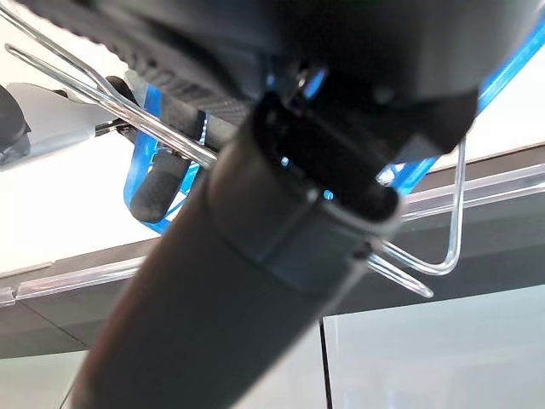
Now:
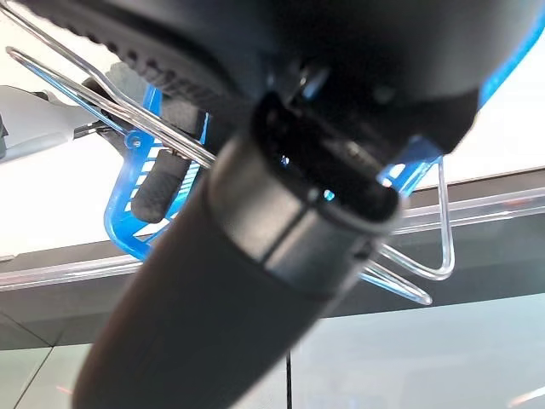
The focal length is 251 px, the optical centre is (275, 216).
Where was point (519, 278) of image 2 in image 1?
out of view
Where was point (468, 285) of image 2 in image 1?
[520, 270]
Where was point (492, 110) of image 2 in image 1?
[534, 72]
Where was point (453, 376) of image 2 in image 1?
[508, 370]
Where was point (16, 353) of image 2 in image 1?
[58, 356]
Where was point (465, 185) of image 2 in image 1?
[509, 159]
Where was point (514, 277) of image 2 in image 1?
out of view
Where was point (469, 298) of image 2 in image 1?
[521, 285]
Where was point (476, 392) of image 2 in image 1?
[536, 387]
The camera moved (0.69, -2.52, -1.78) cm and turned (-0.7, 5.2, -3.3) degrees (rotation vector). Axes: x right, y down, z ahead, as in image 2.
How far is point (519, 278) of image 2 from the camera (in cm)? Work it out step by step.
In image 1: out of view, so can't triangulate
Depth ≈ 55.2 cm
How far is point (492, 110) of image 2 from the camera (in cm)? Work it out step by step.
In image 1: (534, 72)
Lens distortion: too large to triangulate
Depth ≈ 45.9 cm
